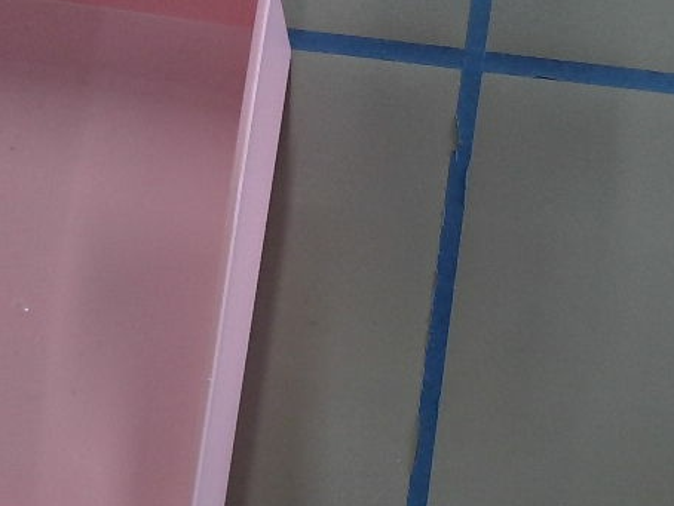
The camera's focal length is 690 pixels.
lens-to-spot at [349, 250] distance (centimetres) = 34
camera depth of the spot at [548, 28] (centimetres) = 34
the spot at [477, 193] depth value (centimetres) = 34
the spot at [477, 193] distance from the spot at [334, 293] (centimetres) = 9
